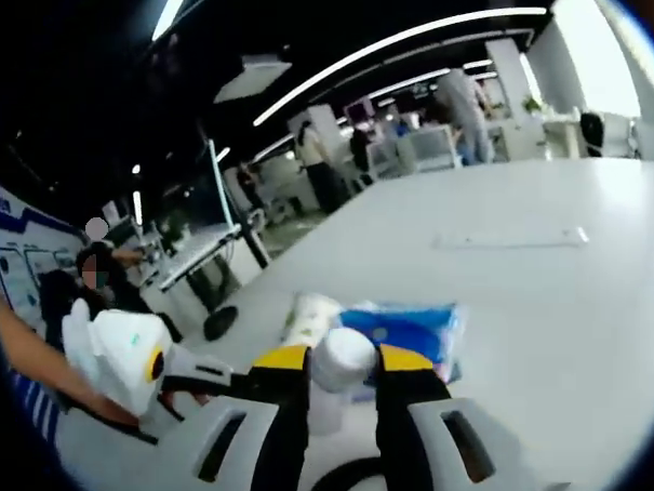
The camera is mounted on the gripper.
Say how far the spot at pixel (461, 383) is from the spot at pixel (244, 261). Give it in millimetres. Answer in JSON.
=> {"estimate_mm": 1946}
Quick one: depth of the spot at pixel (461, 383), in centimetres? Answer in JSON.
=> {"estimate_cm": 16.3}
